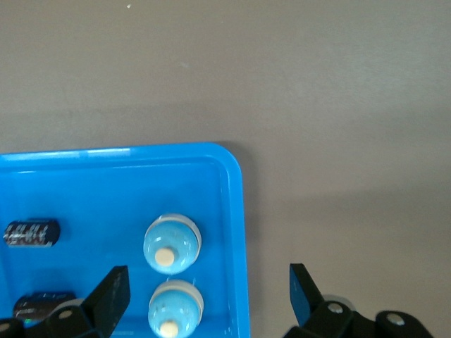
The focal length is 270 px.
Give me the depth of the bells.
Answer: 11.2 inches.
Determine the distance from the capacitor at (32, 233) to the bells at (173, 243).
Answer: 6.3 inches.
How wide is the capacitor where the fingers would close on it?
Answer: 1.2 inches.
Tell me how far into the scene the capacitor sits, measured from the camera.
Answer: 11.7 inches.
